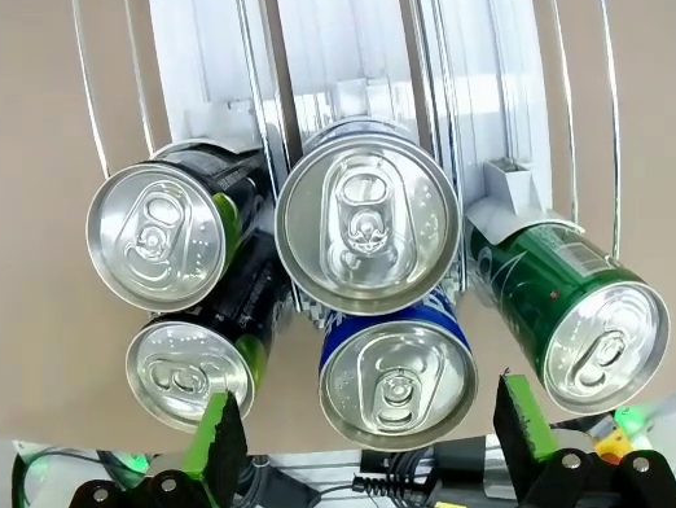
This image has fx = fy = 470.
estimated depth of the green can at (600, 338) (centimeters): 14
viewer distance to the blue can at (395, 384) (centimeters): 14
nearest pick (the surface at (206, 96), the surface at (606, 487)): surface at (606, 487)
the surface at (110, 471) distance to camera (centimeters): 51
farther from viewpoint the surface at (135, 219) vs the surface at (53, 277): surface at (53, 277)
